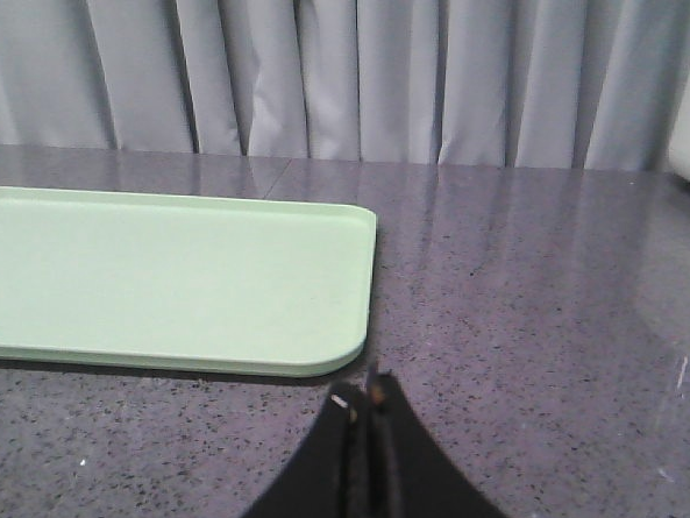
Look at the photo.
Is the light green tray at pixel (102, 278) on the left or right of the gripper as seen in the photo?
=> left
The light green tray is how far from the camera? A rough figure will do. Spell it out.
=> thirty-nine centimetres
